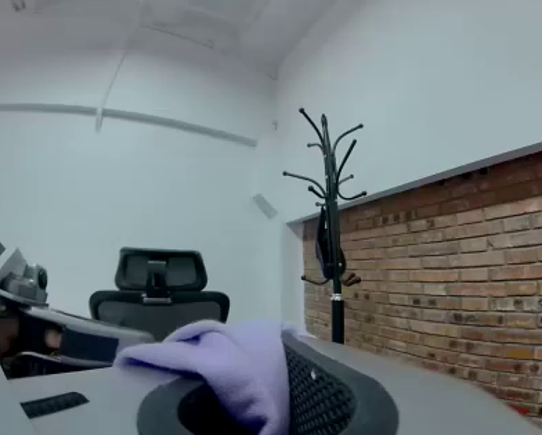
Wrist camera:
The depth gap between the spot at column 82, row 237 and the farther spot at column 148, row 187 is 27.6 cm.
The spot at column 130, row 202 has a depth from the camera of 121.3 cm.
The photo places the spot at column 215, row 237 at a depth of 143.4 cm.
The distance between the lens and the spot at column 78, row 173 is 107.1 cm.
